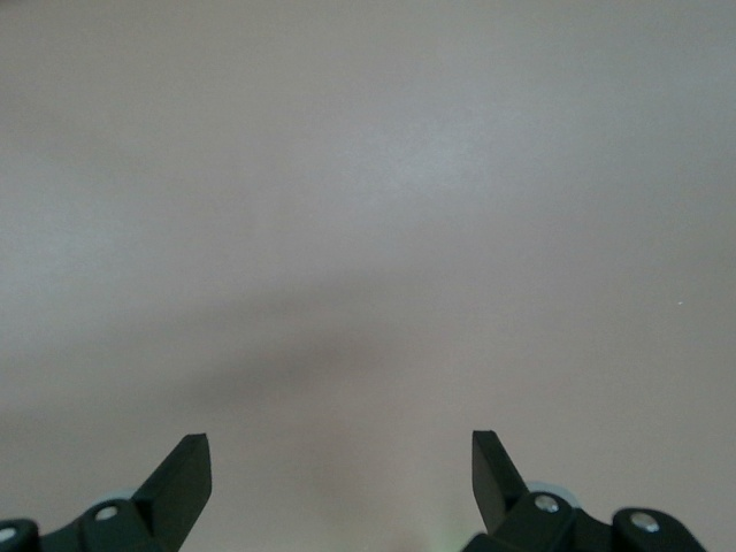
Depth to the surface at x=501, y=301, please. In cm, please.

62.8

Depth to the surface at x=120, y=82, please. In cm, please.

59.2

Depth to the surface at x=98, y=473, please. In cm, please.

67.9

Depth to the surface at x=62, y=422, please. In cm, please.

66.7

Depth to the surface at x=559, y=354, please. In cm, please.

63.7

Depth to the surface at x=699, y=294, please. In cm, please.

62.1

